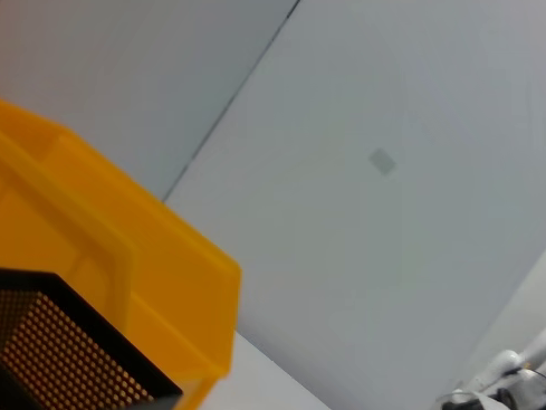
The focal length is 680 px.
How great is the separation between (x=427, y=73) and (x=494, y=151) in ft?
0.393

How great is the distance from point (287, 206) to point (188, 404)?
42.4cm

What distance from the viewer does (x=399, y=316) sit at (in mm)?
791

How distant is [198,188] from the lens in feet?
2.798

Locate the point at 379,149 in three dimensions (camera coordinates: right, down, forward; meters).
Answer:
(0.126, -0.067, 0.810)

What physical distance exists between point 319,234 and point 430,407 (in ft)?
0.761

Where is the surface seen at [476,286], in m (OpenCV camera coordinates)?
(0.230, 0.093, 0.777)

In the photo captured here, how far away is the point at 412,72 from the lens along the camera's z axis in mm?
808

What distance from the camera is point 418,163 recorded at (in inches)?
31.49

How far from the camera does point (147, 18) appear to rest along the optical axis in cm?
61.0

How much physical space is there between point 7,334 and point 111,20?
0.372m

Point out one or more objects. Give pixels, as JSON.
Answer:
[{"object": "pen holder", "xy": [18, 380]}]

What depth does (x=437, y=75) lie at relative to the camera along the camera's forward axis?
802 mm

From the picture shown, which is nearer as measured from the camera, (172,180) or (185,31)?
(185,31)

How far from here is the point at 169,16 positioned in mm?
634

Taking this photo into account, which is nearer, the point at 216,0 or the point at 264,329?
the point at 216,0

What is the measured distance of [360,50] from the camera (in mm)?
822
